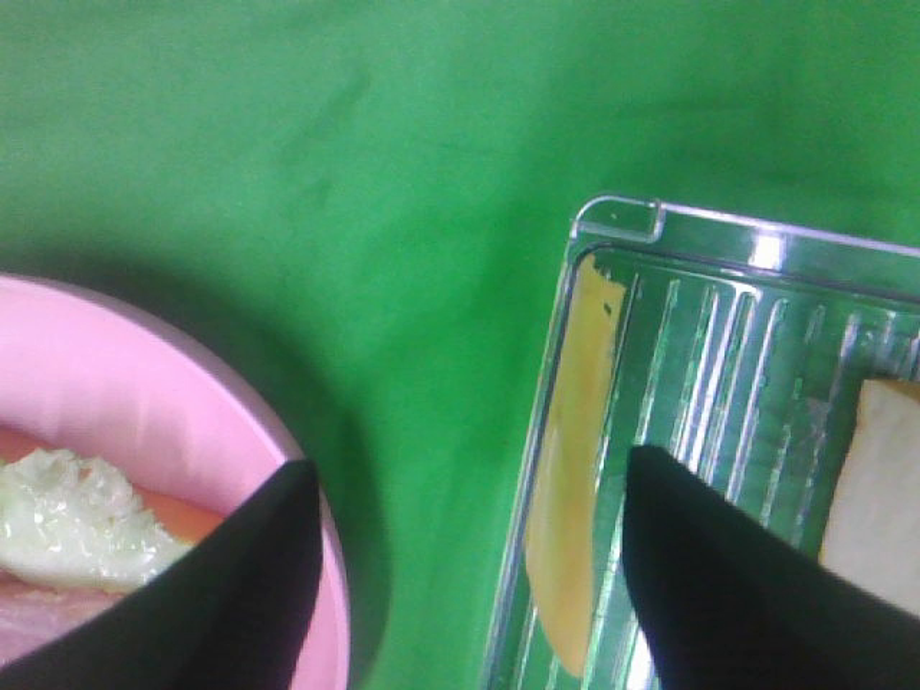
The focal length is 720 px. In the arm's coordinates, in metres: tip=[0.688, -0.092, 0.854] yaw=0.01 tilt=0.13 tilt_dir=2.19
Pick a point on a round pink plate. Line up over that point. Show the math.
Round pink plate: pixel (101, 380)
Where the gripper would land: (478, 327)
Error right in the picture: about -0.119 m
Error up in the picture: about -0.019 m
Picture right, in the arm's axes = (cos(yaw), sin(yaw)) = (cos(0.01), sin(0.01)) = (1.000, 0.010)
Picture up, in the arm's axes = (-sin(yaw), cos(yaw)) = (-0.010, 1.000)
Move = error right * picture right + error up * picture up = -0.119 * (1.000, 0.010) + (-0.019) * (-0.010, 1.000) = (-0.119, -0.020) m
Goal = tip + move = (0.688, -0.092) + (-0.119, -0.020) = (0.569, -0.112) m
Length of the move = sqrt((-0.119)^2 + (-0.020)^2) = 0.121 m
Lined up already (within 0.02 m)? 0.121 >= 0.02, so no
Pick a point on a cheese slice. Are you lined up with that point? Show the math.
Cheese slice: pixel (561, 518)
Where the gripper would land: (478, 327)
Error right in the picture: about 0.020 m
Error up in the picture: about -0.019 m
Picture right, in the arm's axes = (cos(yaw), sin(yaw)) = (cos(0.01), sin(0.01)) = (1.000, 0.010)
Picture up, in the arm's axes = (-sin(yaw), cos(yaw)) = (-0.010, 1.000)
Move = error right * picture right + error up * picture up = 0.020 * (1.000, 0.010) + (-0.019) * (-0.010, 1.000) = (0.020, -0.019) m
Goal = tip + move = (0.688, -0.092) + (0.020, -0.019) = (0.708, -0.111) m
Length of the move = sqrt(0.020^2 + (-0.019)^2) = 0.028 m
Lined up (within 0.02 m)? 0.028 >= 0.02, so no
